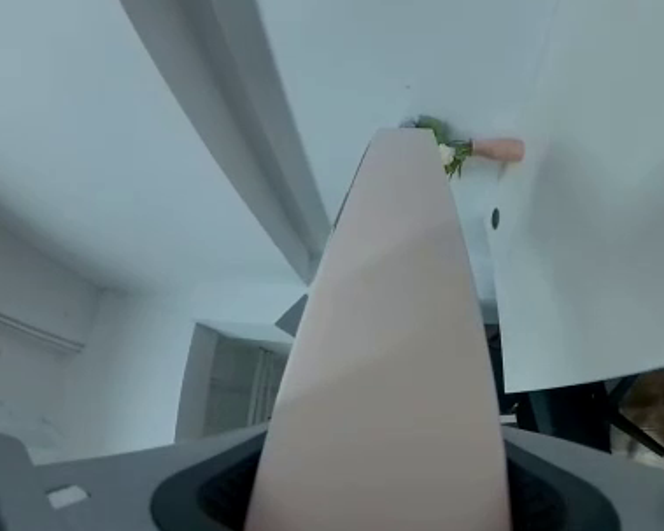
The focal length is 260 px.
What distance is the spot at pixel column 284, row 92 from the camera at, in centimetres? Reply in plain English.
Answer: Estimated at 61 cm.
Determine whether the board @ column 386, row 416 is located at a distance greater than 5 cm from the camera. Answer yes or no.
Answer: Yes.
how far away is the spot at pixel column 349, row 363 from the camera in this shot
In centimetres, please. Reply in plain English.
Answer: 9 cm from the camera.
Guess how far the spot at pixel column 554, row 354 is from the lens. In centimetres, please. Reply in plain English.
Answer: The spot at pixel column 554, row 354 sits about 36 cm away.
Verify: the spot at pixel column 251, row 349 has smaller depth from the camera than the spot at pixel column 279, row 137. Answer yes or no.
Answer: No.
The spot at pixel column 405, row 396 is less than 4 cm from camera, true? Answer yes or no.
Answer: No.
